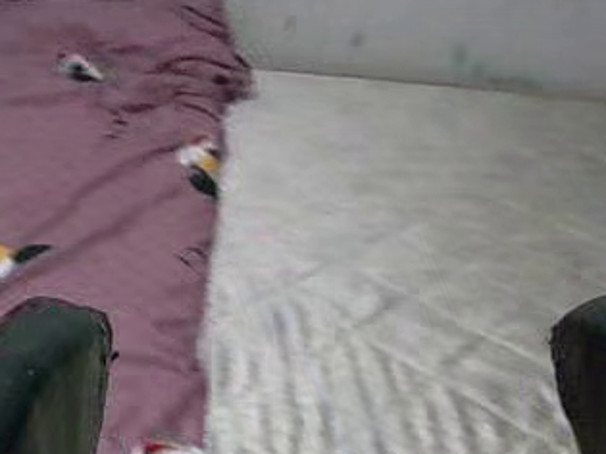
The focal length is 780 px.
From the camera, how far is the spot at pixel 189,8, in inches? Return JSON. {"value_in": 47.9}
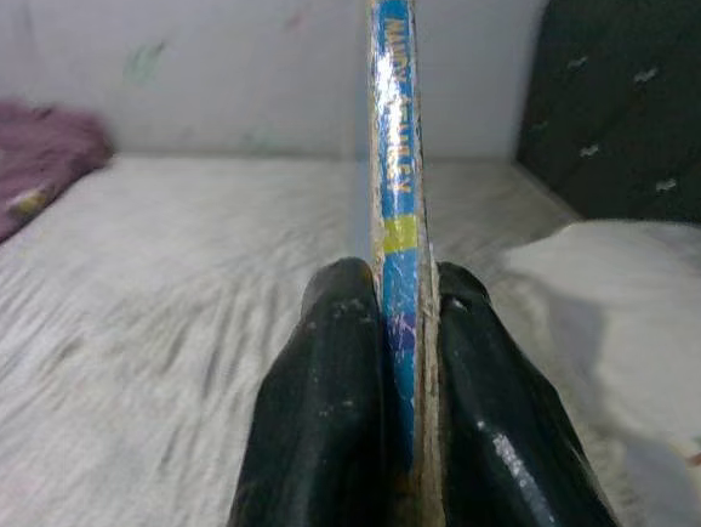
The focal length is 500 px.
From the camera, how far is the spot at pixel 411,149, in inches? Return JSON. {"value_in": 3.5}
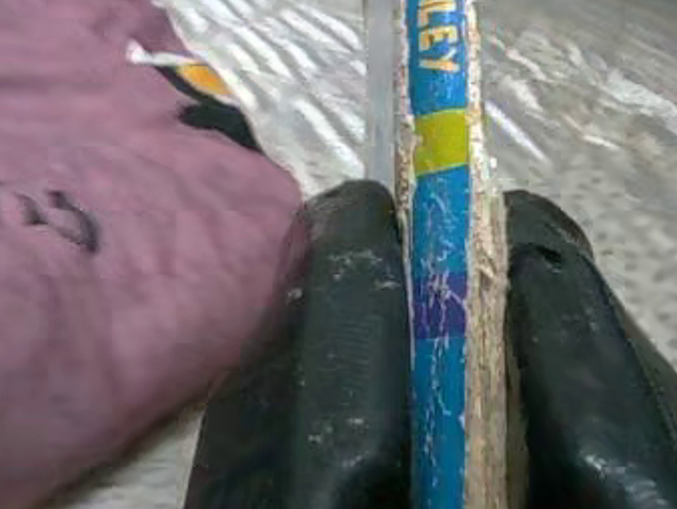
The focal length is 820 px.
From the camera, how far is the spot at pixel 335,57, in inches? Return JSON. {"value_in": 23.6}
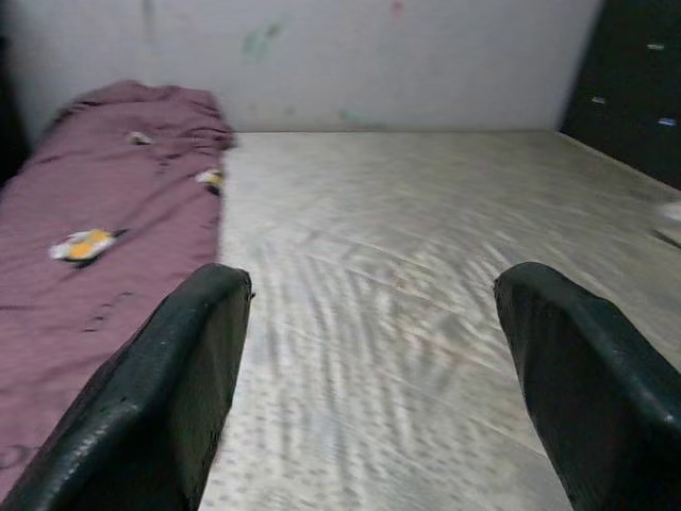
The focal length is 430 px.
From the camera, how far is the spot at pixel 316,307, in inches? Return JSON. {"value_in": 27.2}
